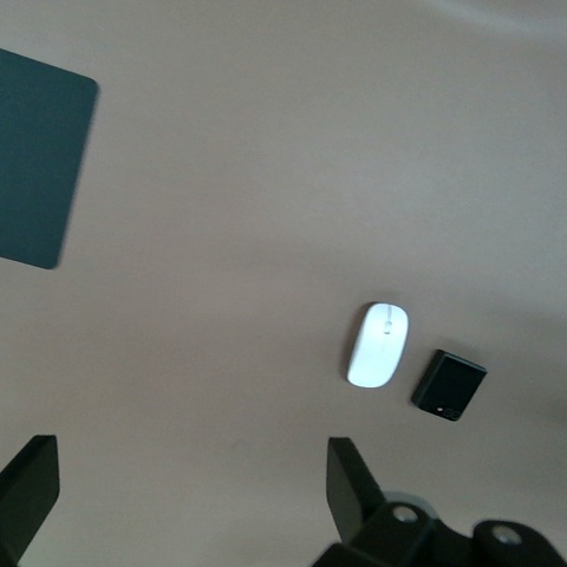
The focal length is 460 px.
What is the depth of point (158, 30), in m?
0.47
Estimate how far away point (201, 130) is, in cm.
50.0
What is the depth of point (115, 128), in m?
0.49
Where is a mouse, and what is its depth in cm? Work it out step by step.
Position in the image: (378, 347)
Edge pixels: (365, 387), (392, 305)
Size in pixels = sqrt((392 - 365)^2 + (387 - 305)^2) = 86 px
Real size ≈ 11.0 cm
Depth = focal length * real size / size in pixels = 460 * 11.0 / 86 = 58.8 cm
